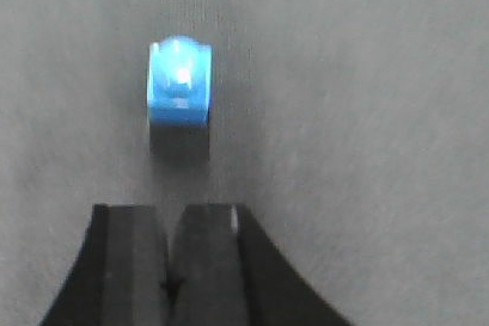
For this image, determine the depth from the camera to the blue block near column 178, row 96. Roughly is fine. The blue block near column 178, row 96 sits about 28cm away.
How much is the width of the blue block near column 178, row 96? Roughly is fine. 3cm, roughly.
